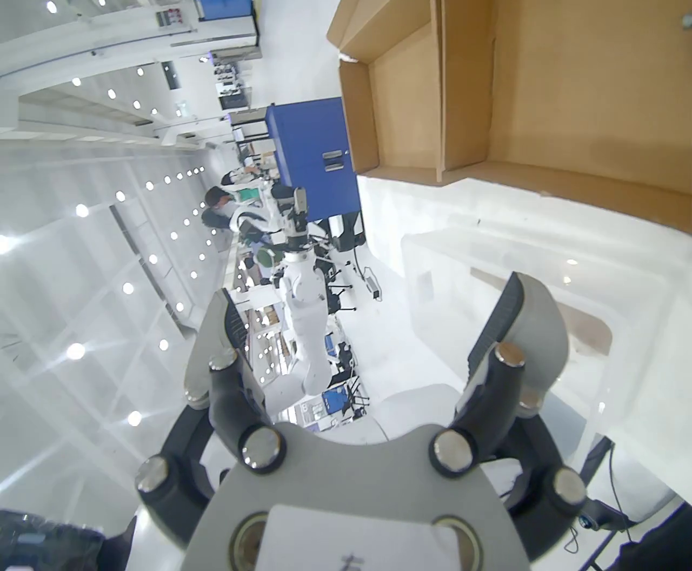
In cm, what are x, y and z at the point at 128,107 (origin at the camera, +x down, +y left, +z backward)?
(-359.0, 486.6, -510.4)

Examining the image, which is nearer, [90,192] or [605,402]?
[605,402]

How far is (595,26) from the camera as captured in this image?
0.188 meters

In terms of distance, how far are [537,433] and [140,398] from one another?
544.8cm

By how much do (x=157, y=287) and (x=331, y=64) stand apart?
5.327 meters

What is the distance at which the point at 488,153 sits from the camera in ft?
1.060

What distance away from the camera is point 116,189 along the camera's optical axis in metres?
4.821

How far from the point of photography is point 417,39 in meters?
0.380

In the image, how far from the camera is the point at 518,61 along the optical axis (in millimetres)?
256

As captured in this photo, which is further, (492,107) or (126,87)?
(126,87)

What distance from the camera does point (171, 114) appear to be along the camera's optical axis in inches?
242.82

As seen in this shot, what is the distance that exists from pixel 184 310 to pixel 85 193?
2.878 meters

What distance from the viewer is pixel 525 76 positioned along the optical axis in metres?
0.255

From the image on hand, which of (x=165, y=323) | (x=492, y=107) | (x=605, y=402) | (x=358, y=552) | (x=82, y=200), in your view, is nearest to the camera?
(x=358, y=552)

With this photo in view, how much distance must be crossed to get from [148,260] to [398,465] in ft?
21.656

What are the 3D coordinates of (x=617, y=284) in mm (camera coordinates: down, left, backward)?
(10, -254, -241)

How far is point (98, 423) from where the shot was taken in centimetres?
307.8
